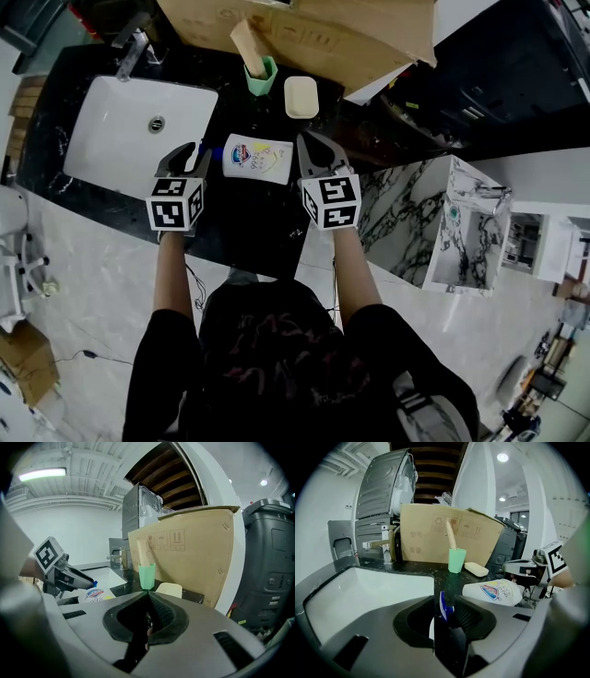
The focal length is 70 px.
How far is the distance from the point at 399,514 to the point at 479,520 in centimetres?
69.7

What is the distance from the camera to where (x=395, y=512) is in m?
0.491

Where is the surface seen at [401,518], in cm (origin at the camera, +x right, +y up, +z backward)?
(-18.6, 18.3, -25.3)

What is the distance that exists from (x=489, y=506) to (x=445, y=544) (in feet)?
1.839

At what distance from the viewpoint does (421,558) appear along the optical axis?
0.341m

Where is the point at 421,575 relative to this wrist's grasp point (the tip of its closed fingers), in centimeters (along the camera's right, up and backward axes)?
(-9.1, -0.3, -13.8)

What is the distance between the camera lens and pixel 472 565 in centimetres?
31.9

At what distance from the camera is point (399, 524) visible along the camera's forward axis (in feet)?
1.784

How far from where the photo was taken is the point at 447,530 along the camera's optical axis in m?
0.238

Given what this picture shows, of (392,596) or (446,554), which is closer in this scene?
(392,596)

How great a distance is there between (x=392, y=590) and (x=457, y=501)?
5.960 feet

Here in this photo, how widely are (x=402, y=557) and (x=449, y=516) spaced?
0.302 m

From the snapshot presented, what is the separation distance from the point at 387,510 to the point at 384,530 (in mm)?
420

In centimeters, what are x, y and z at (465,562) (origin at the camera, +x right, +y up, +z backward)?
(12.1, -1.1, -37.9)

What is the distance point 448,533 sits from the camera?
24.2cm

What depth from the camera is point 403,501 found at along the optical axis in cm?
50.1

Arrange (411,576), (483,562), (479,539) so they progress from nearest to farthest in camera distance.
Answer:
1. (411,576)
2. (479,539)
3. (483,562)

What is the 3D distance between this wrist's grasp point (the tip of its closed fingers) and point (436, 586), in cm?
9.6

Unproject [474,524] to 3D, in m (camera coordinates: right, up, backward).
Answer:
(0.137, 0.160, -0.276)

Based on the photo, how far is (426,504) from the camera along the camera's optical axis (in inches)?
9.11

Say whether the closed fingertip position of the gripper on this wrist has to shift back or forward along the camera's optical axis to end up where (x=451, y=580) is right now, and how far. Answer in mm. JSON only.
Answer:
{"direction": "forward", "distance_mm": 123}

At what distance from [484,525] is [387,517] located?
27.70 inches

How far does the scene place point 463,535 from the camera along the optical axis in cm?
29.9

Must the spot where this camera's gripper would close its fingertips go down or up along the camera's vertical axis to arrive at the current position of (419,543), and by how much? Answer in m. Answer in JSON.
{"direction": "up", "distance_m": 0.132}

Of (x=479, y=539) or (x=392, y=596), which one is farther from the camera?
(x=479, y=539)

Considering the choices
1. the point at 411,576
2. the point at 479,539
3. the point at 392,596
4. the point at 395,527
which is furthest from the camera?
the point at 395,527

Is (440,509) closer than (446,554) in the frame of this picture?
Yes
